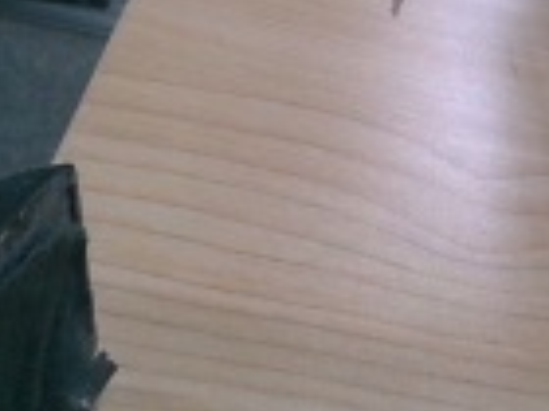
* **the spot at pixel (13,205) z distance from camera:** 85 millimeters
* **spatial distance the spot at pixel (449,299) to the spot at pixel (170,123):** 72 millimeters
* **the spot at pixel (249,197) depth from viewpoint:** 179 millimeters
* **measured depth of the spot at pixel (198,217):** 172 millimeters
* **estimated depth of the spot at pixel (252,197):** 179 millimeters
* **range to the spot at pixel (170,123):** 191 millimeters
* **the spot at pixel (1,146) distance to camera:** 1136 millimeters
